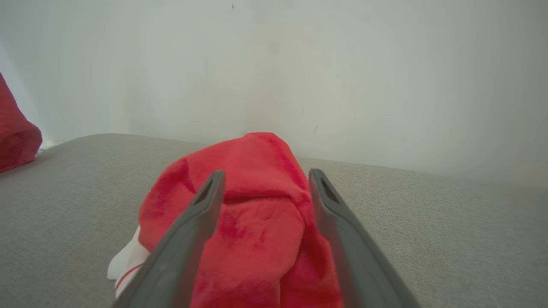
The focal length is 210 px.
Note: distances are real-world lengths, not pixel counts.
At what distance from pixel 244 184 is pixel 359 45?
39.2 cm

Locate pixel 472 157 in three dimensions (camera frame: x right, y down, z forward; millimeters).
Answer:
(395, -26, 411)

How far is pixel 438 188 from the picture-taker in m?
0.276

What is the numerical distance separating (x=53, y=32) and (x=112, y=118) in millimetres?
300

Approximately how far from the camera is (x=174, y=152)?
36.3 centimetres

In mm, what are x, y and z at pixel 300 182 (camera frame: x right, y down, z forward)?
(19, 9, 159)

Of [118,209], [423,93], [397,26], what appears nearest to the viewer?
[118,209]

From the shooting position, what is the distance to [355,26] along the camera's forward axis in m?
0.375

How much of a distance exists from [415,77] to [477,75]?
9.8 centimetres

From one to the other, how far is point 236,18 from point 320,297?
1.670ft

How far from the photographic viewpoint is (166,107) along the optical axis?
59.2 cm

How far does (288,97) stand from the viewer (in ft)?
1.552

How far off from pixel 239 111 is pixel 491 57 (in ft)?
1.609

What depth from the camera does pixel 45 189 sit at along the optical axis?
277 mm

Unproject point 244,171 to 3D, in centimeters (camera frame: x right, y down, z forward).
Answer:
(-2.1, 0.0, 14.5)

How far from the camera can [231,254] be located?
4.15 inches

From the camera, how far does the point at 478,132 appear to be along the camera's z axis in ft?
1.273

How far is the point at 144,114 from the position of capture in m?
0.629

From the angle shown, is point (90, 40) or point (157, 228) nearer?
point (157, 228)

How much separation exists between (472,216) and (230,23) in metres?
0.521

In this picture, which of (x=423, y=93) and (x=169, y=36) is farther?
(x=169, y=36)

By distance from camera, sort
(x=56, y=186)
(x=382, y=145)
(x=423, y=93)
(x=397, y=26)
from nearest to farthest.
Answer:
1. (x=56, y=186)
2. (x=397, y=26)
3. (x=423, y=93)
4. (x=382, y=145)

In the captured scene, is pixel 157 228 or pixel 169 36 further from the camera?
pixel 169 36
